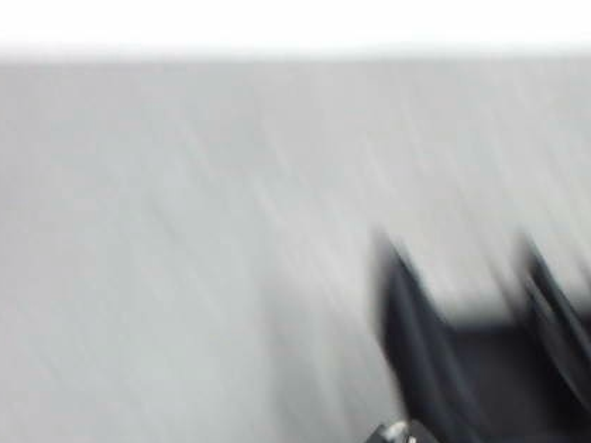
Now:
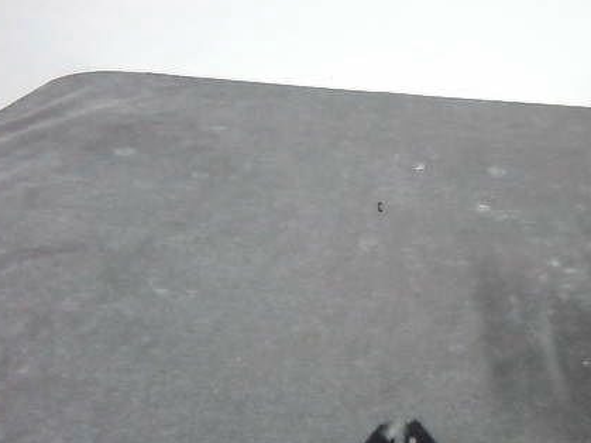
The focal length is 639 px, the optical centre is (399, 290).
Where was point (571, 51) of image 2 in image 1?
[353, 6]
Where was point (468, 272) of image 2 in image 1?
[258, 301]
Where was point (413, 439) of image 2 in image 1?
on the gripper
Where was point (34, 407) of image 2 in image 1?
out of view
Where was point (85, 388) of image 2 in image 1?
out of view
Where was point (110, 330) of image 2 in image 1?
out of view
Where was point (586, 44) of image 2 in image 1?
out of view
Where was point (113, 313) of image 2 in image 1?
out of view
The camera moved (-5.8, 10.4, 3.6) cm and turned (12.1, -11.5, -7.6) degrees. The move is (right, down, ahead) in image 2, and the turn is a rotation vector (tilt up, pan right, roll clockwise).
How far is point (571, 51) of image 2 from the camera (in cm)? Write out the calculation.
Match in image 1: (353, 6)
Lens distortion: small
With the camera's turn undone = (353, 6) rotated by (-12.1, 11.5, 7.6) degrees = (508, 159)
Shift in y = 159 − 51 = 108 px
Pixels from centre = 159 − 290 = -131 px
Depth = (focal length × move down − pixels from centre × move ahead) ÷ shift = (639 × 10.4 − (-131) × 3.6) ÷ 108 = (6645.6 − (-471.6)) ÷ 108 = 7117.2 ÷ 108 = 65.9 cm
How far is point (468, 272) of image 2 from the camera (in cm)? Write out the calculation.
Match in image 1: (258, 301)
Lens distortion: small
With the camera's turn undone = (258, 301) rotated by (-12.1, 11.5, 7.6) degrees = (378, 426)
Shift in y = 426 − 272 = 154 px
Pixels from centre = 426 − 290 = 136 px
Depth = (focal length × move down − pixels from centre × move ahead) ÷ shift = (639 × 10.4 − 136 × 3.6) ÷ 154 = (6645.6 − 489.6) ÷ 154 = 6156 ÷ 154 = 40.0 cm
